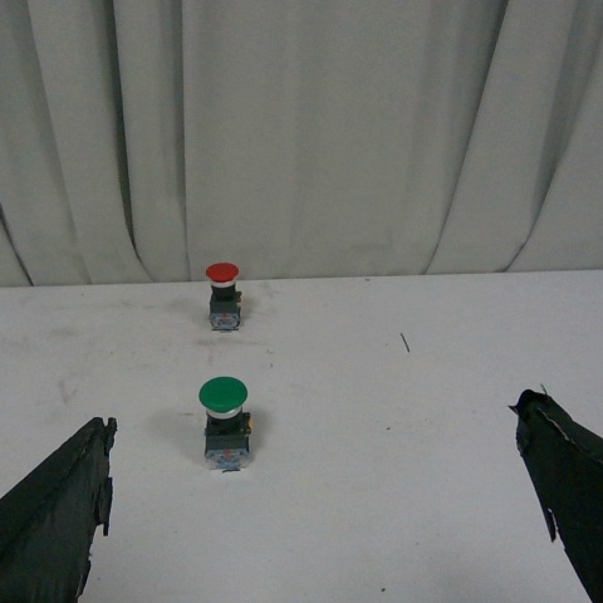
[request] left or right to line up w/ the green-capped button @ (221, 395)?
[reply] I'd say left.
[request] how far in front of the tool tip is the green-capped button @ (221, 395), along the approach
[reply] About 22.7 cm.
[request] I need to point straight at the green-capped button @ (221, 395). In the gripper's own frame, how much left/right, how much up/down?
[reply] Go 3.4 cm left and 18.4 cm down.
